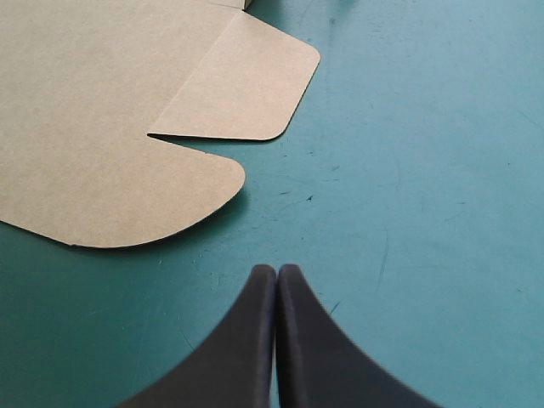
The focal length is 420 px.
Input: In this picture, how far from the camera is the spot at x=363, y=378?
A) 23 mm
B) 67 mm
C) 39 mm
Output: B
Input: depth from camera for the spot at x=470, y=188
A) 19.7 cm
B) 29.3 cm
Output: B
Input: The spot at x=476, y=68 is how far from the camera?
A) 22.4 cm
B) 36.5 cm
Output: B
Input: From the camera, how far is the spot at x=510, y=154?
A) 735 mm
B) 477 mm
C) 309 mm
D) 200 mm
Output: C
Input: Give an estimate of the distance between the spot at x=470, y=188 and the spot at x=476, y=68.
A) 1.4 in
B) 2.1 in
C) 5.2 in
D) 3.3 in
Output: C
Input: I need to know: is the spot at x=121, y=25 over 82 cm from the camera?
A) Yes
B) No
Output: B
